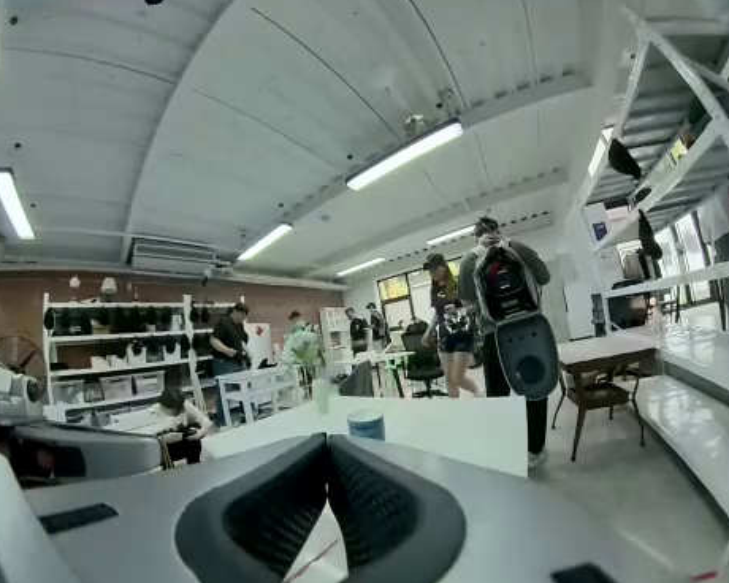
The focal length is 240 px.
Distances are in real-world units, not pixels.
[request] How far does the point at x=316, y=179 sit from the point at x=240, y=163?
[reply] 1.07 meters
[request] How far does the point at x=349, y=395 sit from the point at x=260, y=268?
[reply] 4.58 meters
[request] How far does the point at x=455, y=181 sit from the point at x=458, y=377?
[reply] 3.16 meters
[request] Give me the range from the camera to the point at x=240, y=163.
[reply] 2.49 meters
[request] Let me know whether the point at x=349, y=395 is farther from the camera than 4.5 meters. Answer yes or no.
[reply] no
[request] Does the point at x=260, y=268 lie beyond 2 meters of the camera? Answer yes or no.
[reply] yes
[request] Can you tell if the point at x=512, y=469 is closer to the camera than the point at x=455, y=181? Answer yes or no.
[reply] yes
